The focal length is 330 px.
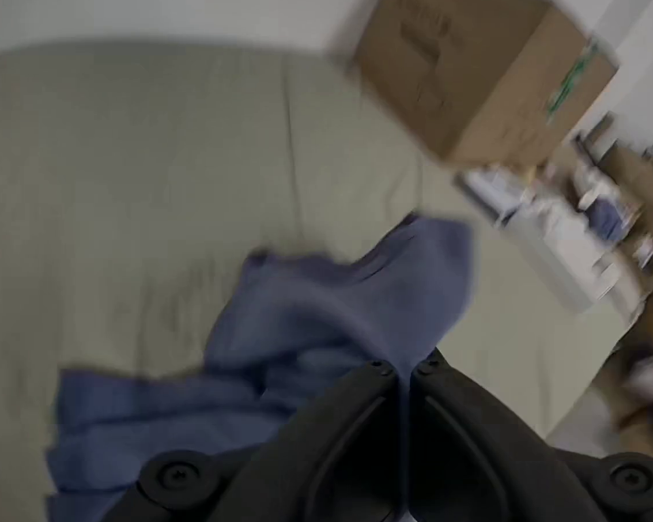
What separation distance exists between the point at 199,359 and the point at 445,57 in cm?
77.8

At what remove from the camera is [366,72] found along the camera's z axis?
909mm

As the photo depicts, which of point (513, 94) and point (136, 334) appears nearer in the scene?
point (136, 334)

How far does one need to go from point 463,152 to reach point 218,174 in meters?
0.56

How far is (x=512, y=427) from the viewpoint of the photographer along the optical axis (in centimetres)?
6.1

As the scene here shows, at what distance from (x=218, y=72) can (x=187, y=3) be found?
12.53 inches

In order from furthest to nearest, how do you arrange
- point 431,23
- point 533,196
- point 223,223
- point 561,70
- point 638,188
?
1. point 638,188
2. point 533,196
3. point 431,23
4. point 561,70
5. point 223,223

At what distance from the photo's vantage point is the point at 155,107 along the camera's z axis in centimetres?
52.0

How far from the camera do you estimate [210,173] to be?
480 millimetres

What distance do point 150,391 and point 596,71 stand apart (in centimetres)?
116.1

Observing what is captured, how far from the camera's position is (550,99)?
0.64m

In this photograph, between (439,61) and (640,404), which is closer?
(439,61)

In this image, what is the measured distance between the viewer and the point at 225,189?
0.47 meters

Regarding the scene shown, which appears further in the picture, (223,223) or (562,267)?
(562,267)

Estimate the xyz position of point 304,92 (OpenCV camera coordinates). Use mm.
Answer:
(-68, -390, 707)

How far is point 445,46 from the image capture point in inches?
24.78

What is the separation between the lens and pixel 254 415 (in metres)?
0.28

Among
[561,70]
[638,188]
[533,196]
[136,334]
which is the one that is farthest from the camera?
[638,188]

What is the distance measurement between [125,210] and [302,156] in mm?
315

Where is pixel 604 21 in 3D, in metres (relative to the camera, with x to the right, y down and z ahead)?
(1.633, -1.438, 1.085)

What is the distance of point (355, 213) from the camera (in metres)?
0.53

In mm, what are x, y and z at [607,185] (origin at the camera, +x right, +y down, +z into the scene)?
(914, -219, 777)

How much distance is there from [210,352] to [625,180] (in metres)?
1.71
